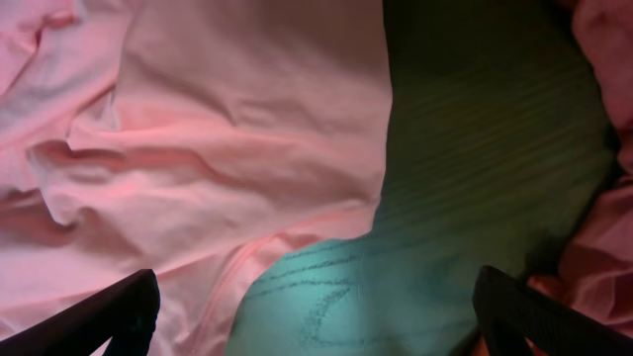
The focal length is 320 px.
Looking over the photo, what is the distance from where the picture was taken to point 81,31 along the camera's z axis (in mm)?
184

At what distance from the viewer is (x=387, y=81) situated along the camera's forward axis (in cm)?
18.6

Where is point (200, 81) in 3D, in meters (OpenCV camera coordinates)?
(-0.067, -0.056, 0.189)

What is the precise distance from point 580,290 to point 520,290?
6.36 inches

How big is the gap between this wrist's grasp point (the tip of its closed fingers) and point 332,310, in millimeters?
143

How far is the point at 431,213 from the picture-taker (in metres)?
0.20

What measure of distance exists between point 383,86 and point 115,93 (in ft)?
0.52

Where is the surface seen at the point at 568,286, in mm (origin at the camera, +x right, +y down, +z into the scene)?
(154, 66, 192)

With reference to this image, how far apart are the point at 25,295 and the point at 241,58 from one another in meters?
0.23

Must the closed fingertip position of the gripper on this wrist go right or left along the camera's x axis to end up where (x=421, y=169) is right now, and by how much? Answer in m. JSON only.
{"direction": "right", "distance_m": 0.067}

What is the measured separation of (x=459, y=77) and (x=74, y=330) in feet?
0.65

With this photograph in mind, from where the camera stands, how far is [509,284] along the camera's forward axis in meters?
0.08

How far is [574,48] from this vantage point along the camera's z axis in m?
0.18

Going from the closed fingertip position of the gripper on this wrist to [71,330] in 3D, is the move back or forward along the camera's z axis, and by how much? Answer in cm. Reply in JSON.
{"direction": "back", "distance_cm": 3.2}

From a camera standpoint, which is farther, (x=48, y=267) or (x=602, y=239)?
(x=48, y=267)

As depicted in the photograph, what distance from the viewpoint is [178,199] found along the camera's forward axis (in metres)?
0.20

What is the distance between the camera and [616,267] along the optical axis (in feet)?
0.63

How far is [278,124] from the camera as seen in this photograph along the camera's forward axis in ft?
0.63

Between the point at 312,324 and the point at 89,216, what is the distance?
16.9 centimetres

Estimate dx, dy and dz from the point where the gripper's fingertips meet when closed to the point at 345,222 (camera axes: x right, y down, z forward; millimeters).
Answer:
(21, -6, 113)

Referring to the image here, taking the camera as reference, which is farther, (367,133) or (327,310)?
(327,310)

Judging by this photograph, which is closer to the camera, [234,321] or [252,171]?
[252,171]

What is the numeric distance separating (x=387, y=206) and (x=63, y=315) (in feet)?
0.56

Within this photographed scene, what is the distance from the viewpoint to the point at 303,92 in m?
0.19

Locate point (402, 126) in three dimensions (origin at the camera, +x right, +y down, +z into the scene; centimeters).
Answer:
(5.3, -3.0, 19.2)
